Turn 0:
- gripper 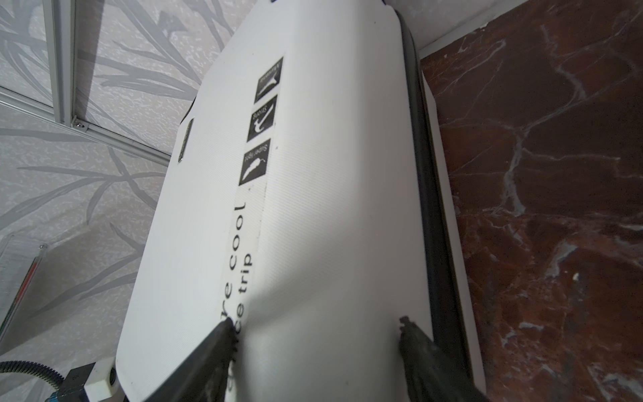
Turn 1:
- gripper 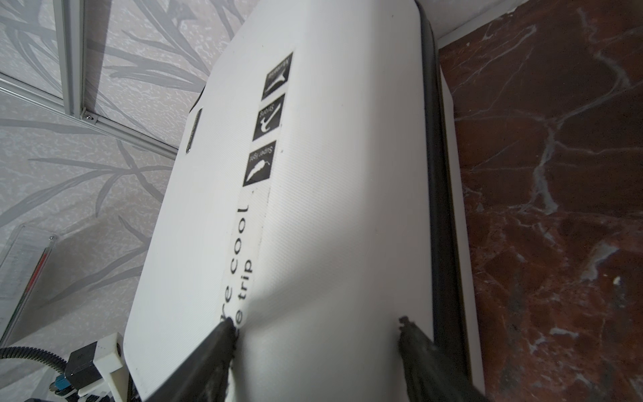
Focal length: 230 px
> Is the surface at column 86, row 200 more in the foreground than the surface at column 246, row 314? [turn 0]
No
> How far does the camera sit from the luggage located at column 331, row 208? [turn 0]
About 9.5 cm from the camera.
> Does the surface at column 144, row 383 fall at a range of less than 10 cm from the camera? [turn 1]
No
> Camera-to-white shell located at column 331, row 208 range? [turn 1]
Estimated at 9.3 cm.
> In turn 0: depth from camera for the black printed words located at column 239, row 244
11.2 cm from the camera.
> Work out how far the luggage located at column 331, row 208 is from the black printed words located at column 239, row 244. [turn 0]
About 5.0 cm, straight-line.
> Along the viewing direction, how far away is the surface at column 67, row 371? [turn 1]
Estimated at 24.4 cm.
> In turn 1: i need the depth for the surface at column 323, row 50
Around 11.4 cm.
